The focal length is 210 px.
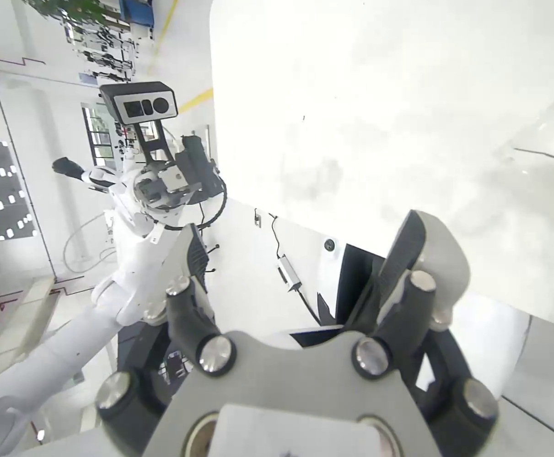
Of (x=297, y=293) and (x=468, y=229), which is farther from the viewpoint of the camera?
(x=297, y=293)

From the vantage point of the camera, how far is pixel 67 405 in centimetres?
473.9

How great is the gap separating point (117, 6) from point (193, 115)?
326.9cm

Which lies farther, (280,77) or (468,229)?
(280,77)

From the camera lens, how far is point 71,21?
3902mm

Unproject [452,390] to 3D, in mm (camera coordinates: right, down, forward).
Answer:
(53, 48, 61)

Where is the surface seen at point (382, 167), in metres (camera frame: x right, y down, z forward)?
(0.143, -0.083, 0.255)

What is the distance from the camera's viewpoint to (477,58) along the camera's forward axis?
159 mm

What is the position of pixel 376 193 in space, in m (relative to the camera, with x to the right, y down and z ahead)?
(0.141, -0.050, 0.271)

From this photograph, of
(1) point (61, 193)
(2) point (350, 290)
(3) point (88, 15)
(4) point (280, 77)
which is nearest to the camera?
(4) point (280, 77)

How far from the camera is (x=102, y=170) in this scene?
7.907 feet

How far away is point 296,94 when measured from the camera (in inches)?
14.26

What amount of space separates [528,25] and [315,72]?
252 mm

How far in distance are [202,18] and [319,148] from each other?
3.043m

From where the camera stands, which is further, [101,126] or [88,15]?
[101,126]

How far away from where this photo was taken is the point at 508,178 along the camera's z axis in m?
0.163

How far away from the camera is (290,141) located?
40.1 cm

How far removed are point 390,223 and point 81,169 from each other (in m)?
3.301

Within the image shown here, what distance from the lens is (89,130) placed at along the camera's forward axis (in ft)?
17.220

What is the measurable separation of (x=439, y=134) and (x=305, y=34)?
29.0 cm

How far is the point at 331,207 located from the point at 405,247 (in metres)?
0.269

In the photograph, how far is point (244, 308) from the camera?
2.739 m

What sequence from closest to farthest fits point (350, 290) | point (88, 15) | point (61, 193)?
point (350, 290)
point (88, 15)
point (61, 193)
